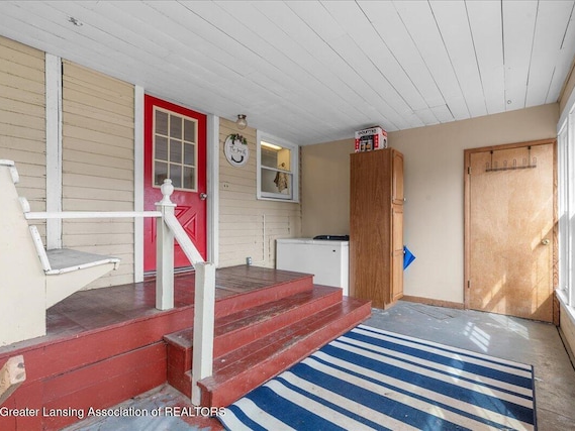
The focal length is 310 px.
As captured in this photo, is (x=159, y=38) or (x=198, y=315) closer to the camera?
(x=198, y=315)

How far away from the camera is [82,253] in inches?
85.8

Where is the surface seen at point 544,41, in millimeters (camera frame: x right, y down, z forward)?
(1872, -1267, 2216)

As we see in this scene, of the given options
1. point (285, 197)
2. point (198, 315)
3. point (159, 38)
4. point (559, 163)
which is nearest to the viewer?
point (198, 315)

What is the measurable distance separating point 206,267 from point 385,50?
209cm

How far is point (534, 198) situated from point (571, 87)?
48.5 inches

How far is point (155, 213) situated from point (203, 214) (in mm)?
1702

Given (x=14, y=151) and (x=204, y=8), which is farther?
(x=14, y=151)

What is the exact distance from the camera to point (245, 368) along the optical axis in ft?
6.32

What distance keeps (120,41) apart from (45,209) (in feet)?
4.70

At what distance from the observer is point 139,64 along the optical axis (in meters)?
2.60

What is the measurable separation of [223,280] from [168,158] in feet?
4.90

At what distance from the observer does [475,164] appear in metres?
3.76

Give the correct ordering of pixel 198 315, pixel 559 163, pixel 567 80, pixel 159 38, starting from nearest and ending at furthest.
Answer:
1. pixel 198 315
2. pixel 159 38
3. pixel 567 80
4. pixel 559 163

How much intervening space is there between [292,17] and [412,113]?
2.22 m

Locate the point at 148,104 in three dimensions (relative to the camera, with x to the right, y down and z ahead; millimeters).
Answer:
(-1466, -1169, 3233)

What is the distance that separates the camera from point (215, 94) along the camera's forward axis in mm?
3214

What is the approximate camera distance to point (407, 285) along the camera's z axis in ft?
13.8

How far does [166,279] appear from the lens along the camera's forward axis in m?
2.17

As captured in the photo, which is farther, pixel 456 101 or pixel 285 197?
pixel 285 197

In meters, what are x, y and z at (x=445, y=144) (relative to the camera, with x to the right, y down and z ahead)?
(2.06, -0.92, 3.99)

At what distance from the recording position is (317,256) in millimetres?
4254

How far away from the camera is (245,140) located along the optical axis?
426 centimetres
